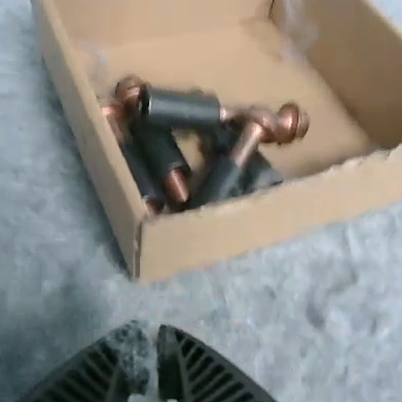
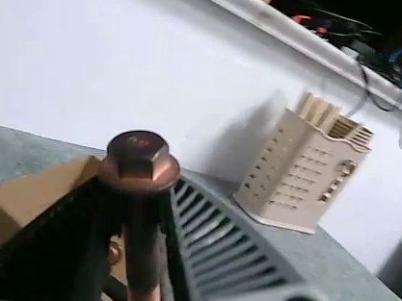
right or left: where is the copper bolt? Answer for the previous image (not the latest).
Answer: Right
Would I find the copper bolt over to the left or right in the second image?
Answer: Left
